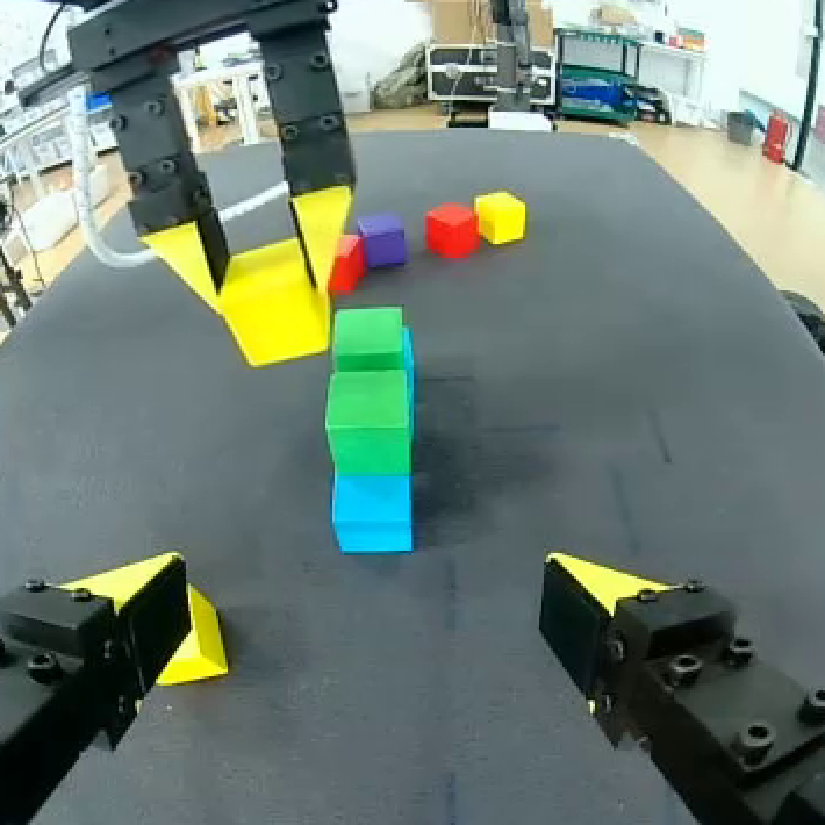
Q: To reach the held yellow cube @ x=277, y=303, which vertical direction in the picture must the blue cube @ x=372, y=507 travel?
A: up
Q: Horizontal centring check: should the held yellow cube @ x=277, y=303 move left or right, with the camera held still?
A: right
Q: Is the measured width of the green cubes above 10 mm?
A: yes
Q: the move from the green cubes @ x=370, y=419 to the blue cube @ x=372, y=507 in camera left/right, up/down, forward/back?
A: right: 1 mm, down: 35 mm, forward: 9 mm
